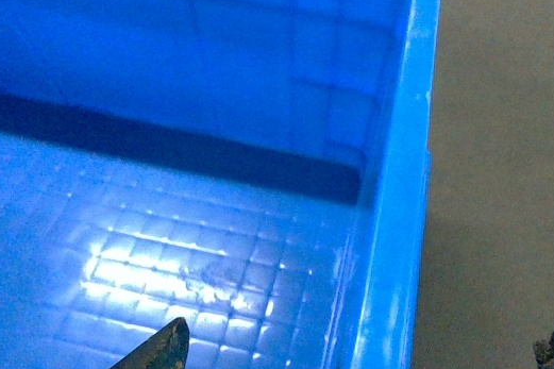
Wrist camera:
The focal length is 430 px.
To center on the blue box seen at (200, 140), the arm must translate left.
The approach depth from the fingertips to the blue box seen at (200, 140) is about 27.1 centimetres.
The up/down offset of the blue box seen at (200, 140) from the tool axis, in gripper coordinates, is 4.2 centimetres down.
